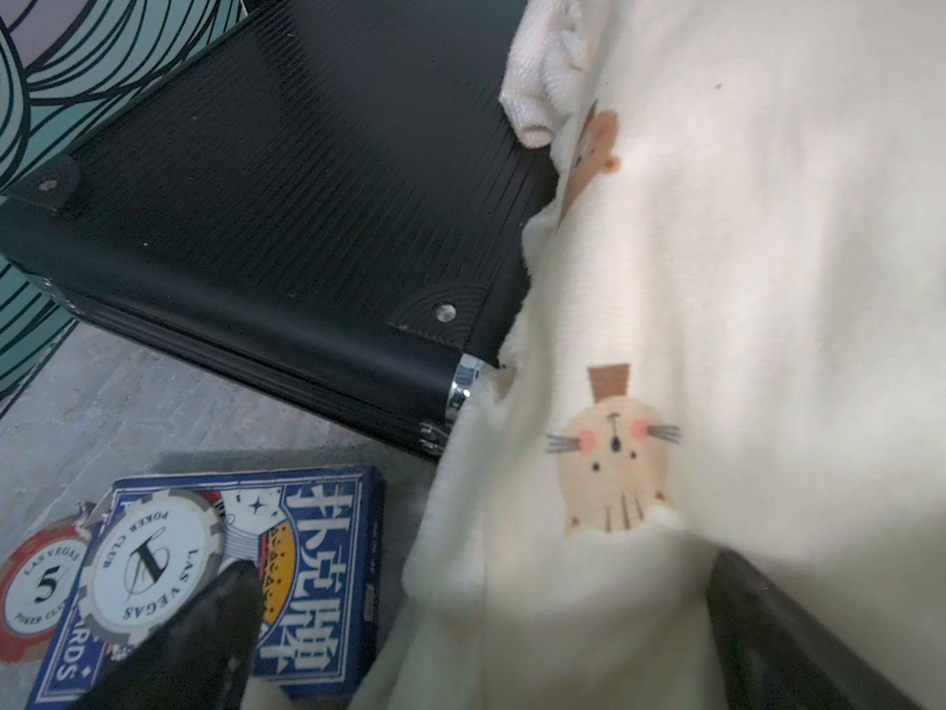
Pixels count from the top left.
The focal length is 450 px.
- Operator question: how far should I jog the arm left/right and up/down to center on the grey-and-white poker chip near 147,568? Tell me briefly.
- Jog 105 mm left and 40 mm down.
- Operator question: how far should I jog the arm left/right and up/down to center on the red chip near 26,592? Tell me briefly.
- Jog 157 mm left and 60 mm down.
- Operator question: how far should I jog the arm left/right and up/down to center on the black case near 296,186? Tell me briefly.
- Jog 73 mm left and 51 mm up.
- Along the approach direction, how far is the blue card box near 324,547 past the fingertips? Tell me briefly.
- Approx. 33 mm.
- lateral delta fingertips to the blue card box near 324,547
Tell me briefly.
- Estimate: 51 mm left.
- the depth at the red chip near 26,592? Tell me briefly.
- The red chip near 26,592 sits about 152 mm away.
- How far forward, along the gripper's axis, is the grey-and-white poker chip near 147,568 from the tips of the jaws? Tell me briefly.
- That'd be 28 mm.
